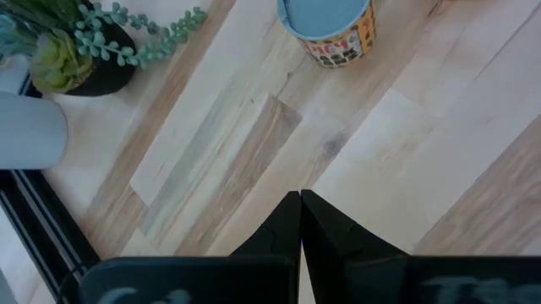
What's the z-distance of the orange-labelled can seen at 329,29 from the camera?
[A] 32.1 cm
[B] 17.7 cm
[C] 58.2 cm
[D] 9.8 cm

B

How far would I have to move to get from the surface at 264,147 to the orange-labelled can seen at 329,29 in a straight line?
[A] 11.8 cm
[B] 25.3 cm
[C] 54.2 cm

A

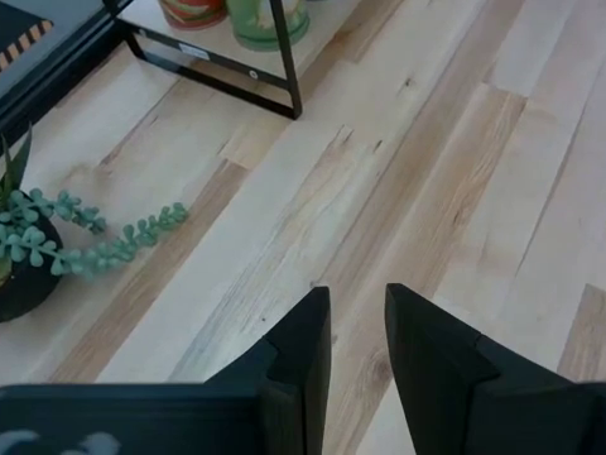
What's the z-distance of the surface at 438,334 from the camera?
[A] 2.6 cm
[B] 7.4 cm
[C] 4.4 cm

B

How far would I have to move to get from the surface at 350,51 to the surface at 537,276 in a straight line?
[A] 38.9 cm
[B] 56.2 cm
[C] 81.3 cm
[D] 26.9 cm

D

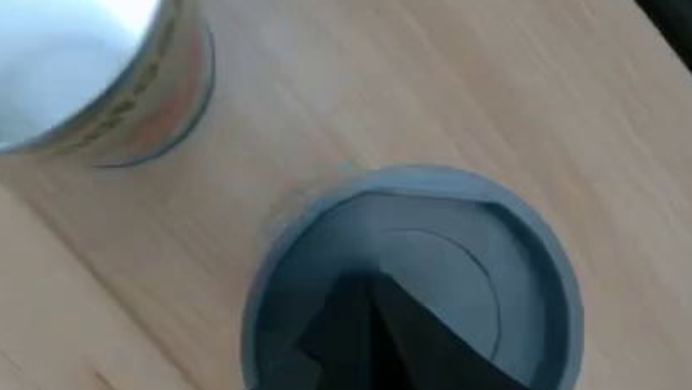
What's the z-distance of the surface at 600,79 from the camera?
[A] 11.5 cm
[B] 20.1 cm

B

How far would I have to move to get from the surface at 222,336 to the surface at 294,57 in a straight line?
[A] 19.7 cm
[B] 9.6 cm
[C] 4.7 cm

B

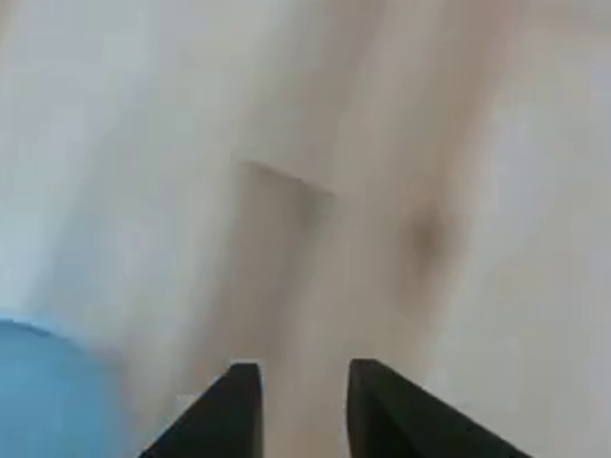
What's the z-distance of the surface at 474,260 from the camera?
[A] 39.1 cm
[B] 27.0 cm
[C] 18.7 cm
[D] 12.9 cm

B

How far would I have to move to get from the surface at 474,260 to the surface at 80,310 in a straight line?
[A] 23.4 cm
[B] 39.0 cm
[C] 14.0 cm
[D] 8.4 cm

C

